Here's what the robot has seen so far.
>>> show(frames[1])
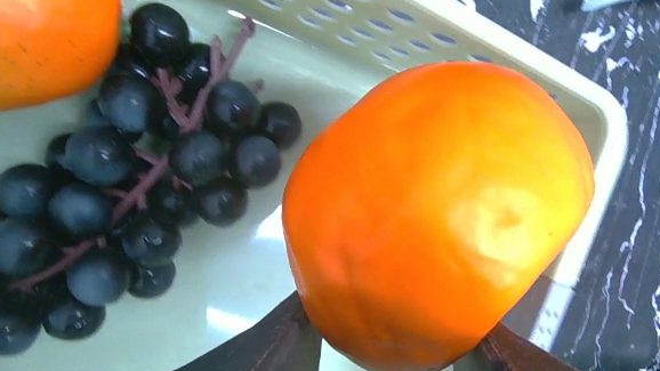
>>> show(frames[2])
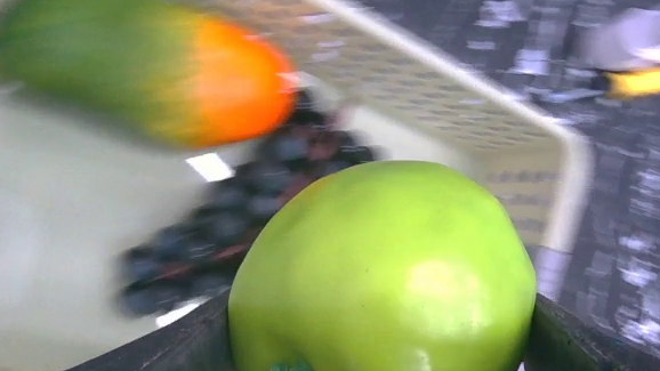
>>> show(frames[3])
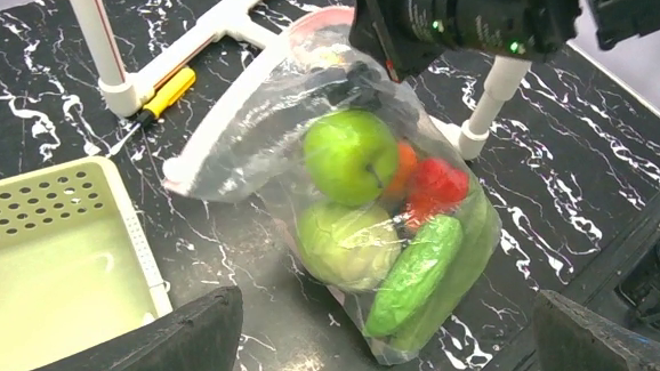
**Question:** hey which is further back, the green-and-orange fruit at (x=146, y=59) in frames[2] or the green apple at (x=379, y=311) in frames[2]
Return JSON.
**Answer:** {"value": "green-and-orange fruit"}

